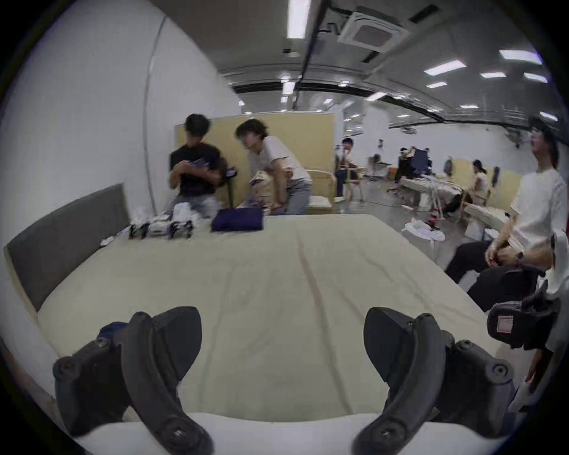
the surface at (407, 207) depth: 116.6 inches
the surface at (369, 179) distance from the surface at (216, 322): 281.5 inches
the surface at (282, 277) camera range: 22.6 inches
lens-to-surface at (322, 320) distance: 15.8 inches
the surface at (216, 322) compared to the surface at (198, 116), nearer: the surface at (216, 322)
the surface at (316, 193) depth estimate: 71.3 inches
